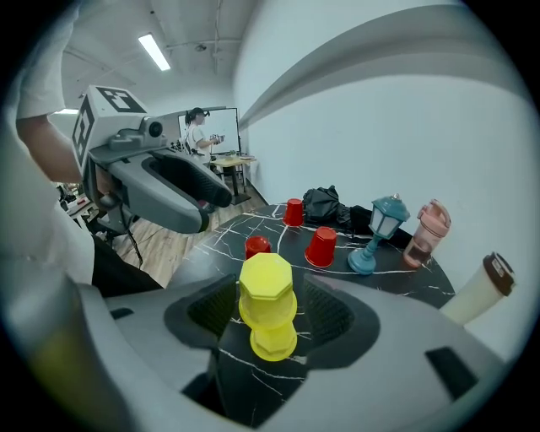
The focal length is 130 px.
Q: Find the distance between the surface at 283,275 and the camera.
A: It's roughly 9.7 centimeters from the lens.
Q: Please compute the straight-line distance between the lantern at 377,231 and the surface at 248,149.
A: They're about 294.4 centimeters apart.
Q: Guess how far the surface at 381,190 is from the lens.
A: I'd say 43.8 centimeters.
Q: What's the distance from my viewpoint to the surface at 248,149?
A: Looks like 266.6 centimeters.
